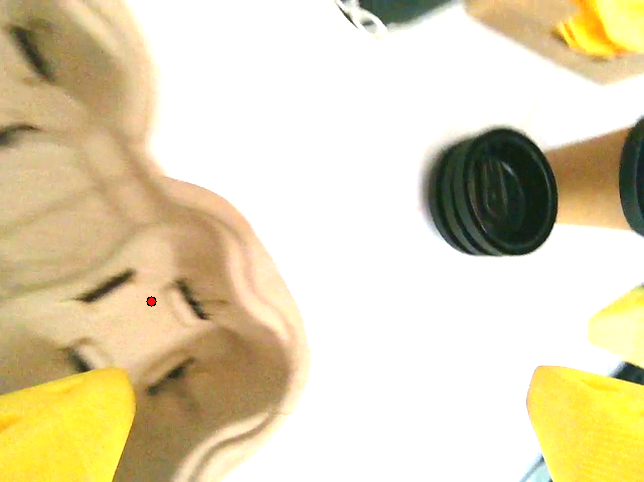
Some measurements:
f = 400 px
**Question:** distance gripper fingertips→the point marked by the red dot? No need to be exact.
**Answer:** 10 centimetres

